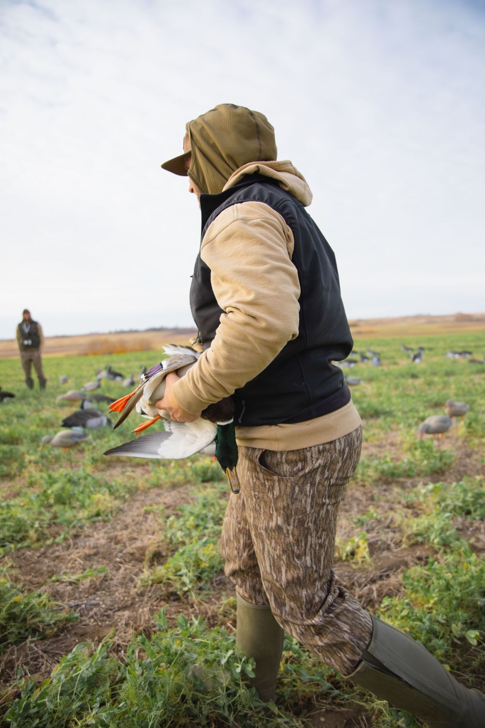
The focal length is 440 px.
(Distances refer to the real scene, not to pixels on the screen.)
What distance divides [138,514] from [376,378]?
9.36 metres

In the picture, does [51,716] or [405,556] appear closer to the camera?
[51,716]

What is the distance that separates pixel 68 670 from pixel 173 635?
52 centimetres

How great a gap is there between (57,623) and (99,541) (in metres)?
1.00

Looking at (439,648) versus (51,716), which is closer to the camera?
(51,716)

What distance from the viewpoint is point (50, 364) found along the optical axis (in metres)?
22.8

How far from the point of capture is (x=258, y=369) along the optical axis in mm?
1320

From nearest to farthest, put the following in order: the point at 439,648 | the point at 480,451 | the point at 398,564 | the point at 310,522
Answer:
the point at 310,522 < the point at 439,648 < the point at 398,564 < the point at 480,451

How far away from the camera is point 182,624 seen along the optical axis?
82.4 inches

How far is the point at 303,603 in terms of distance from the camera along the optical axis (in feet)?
5.05

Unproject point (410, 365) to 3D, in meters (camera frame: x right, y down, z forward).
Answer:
(5.81, 0.05, 15.10)

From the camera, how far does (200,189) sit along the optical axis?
1.78m

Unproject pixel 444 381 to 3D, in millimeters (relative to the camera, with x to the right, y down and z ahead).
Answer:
(5048, 441, 10953)

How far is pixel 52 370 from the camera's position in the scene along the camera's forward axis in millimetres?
18438

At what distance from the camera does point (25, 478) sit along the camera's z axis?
16.7ft

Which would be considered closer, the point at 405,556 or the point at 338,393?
the point at 338,393

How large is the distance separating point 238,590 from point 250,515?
59 centimetres

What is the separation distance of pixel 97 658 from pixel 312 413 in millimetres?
1513

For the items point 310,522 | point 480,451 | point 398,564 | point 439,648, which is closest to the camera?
point 310,522

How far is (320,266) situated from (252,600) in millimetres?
1476

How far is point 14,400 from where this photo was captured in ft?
35.1

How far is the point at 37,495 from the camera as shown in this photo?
4.24m

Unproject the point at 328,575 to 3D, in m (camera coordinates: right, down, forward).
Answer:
(0.31, 0.77, 1.61)
